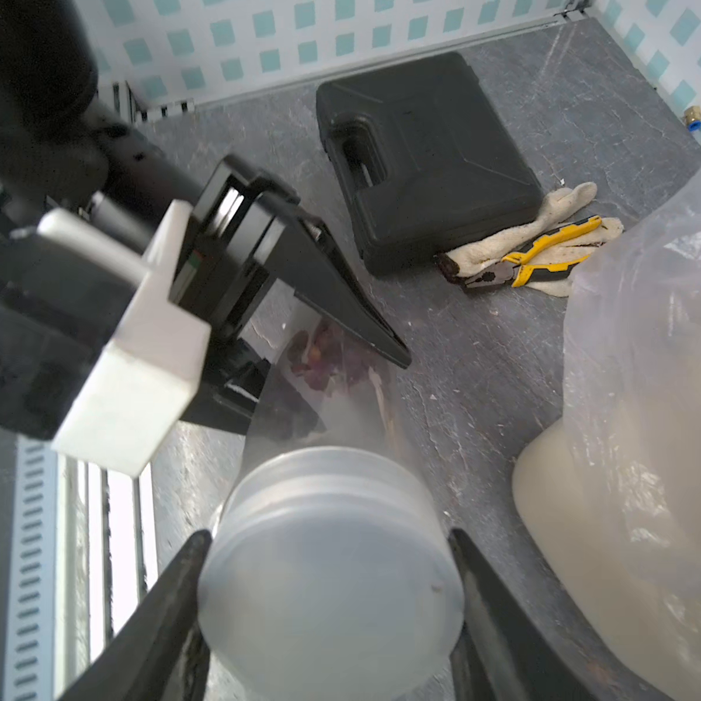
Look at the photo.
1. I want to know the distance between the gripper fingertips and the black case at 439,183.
Approx. 38.5 cm
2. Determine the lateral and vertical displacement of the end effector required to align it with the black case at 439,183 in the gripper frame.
10.8 cm to the right, 4.2 cm up
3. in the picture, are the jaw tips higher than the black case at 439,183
No
